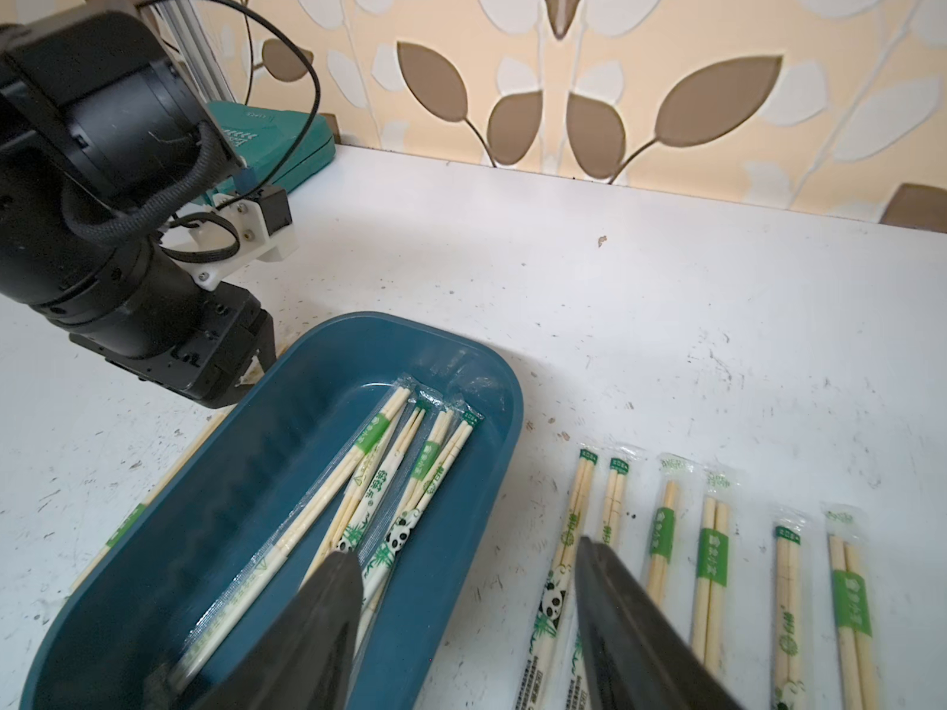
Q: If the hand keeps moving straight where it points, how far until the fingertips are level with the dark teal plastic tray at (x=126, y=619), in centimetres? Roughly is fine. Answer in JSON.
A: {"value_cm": 6}
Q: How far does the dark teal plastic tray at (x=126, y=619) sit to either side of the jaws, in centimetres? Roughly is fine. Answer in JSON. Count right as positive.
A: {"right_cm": -18}
